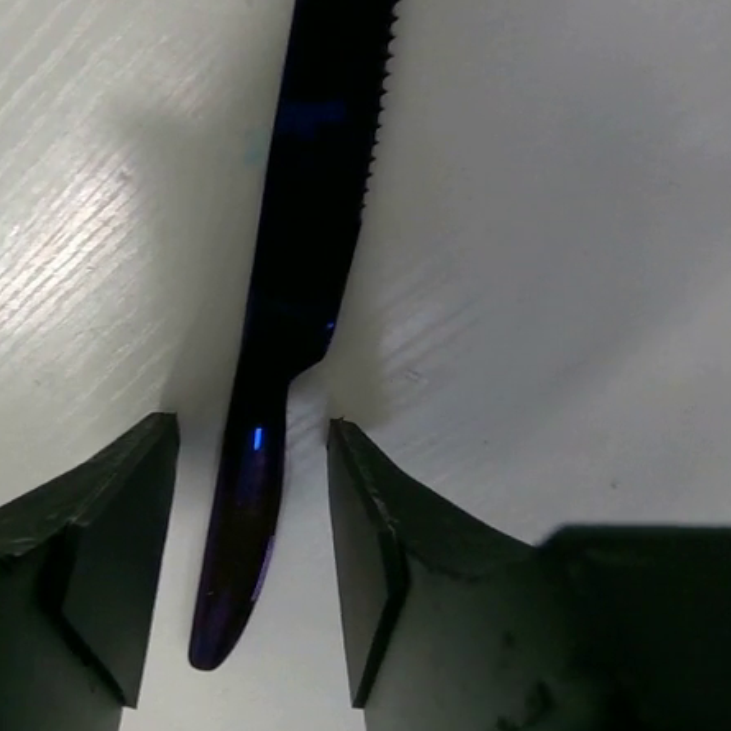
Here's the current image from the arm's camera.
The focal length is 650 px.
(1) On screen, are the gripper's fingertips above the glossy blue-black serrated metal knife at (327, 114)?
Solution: No.
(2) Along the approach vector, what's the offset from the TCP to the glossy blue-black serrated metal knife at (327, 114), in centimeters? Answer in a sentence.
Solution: The remaining forward travel before the fingers are even with the glossy blue-black serrated metal knife at (327, 114) is 2.7 cm.
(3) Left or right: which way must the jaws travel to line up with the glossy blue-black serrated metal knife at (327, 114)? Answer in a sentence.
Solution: The lateral correction needed for the glossy blue-black serrated metal knife at (327, 114) is to the right.
